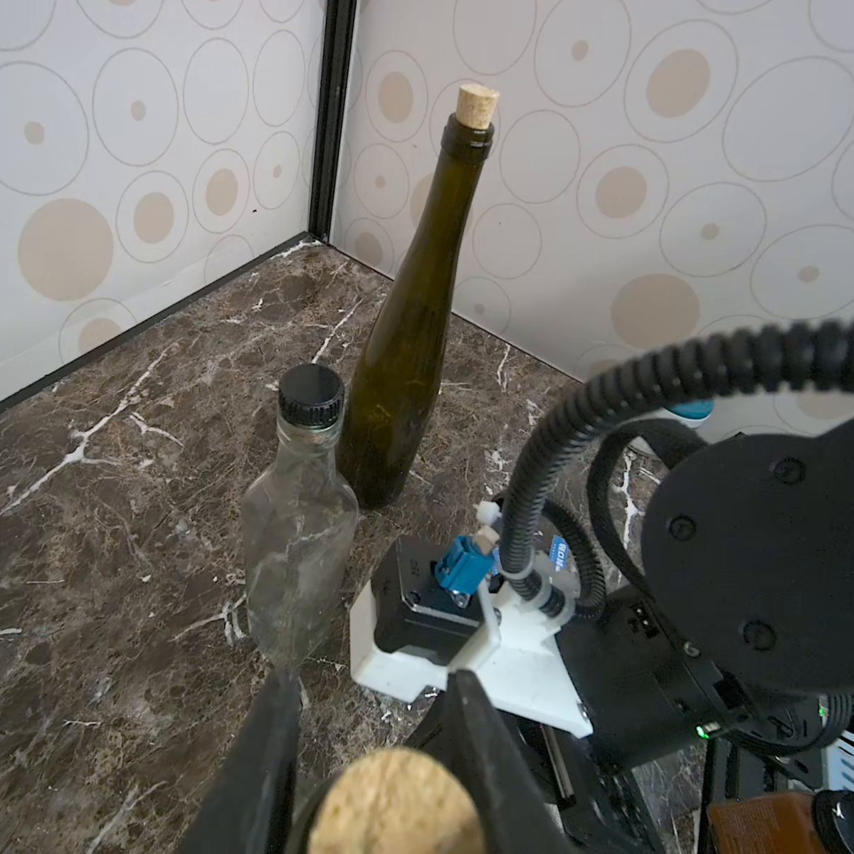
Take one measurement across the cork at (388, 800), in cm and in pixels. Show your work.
Physical size ≈ 2.1 cm
Opposite edges: (323, 800), (472, 800)
Size in pixels = 472 − 323 = 149 px
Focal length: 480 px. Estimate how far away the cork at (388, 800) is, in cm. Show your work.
Distance = focal length × physical size / size in pixels = 480 × 2.1 / 149 = 6.8 cm
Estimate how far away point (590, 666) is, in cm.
18.9
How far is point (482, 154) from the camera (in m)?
0.28
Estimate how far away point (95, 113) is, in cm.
47.2
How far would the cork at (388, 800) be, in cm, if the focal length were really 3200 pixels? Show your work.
Distance = focal length × physical size / size in pixels = 3200 × 2.1 / 149 = 45.1 cm
